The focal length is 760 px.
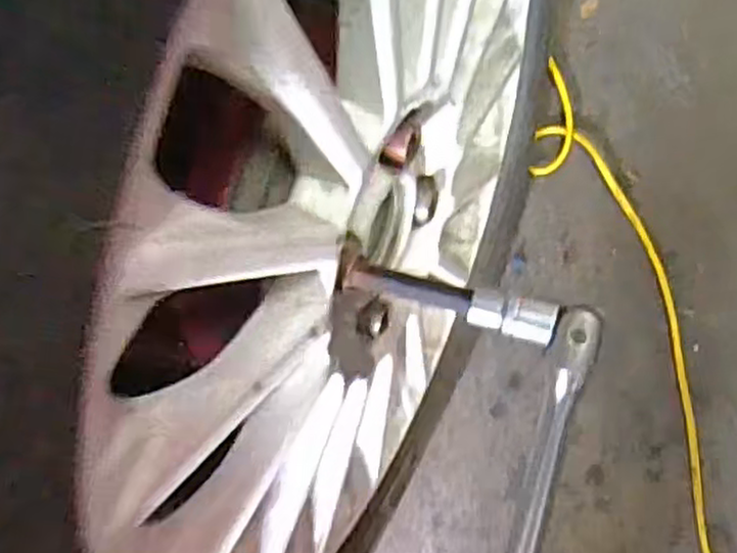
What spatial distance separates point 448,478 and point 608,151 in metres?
0.31

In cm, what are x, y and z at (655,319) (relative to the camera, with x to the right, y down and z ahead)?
(23.9, 3.5, 60.5)

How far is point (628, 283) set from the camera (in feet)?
2.02

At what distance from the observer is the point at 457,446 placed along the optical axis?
64.0 centimetres

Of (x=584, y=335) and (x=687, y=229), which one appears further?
(x=687, y=229)

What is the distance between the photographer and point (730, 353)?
58.8 centimetres

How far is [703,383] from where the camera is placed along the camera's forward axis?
0.59 metres

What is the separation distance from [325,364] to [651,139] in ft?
1.32

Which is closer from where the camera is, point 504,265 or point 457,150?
point 457,150

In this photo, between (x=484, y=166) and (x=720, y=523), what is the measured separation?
0.35m

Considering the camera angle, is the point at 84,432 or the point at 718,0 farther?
the point at 718,0

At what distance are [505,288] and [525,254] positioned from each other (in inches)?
1.36

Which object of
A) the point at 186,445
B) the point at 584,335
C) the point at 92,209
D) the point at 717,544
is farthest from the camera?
the point at 717,544

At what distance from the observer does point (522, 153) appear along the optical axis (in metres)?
0.61

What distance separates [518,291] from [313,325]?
357 mm

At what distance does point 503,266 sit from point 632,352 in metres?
0.13

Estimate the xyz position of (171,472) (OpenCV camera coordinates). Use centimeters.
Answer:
(-6.3, 6.4, 25.3)

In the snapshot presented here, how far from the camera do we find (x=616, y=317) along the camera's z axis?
617 millimetres

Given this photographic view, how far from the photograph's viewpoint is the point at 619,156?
62.3 cm

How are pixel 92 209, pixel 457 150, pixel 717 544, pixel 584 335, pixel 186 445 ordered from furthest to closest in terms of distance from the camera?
pixel 717 544 → pixel 457 150 → pixel 584 335 → pixel 186 445 → pixel 92 209

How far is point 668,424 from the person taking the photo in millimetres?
597

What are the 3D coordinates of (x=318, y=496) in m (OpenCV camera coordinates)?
(-0.027, 0.125, 0.434)

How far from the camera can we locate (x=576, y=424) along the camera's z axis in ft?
2.03
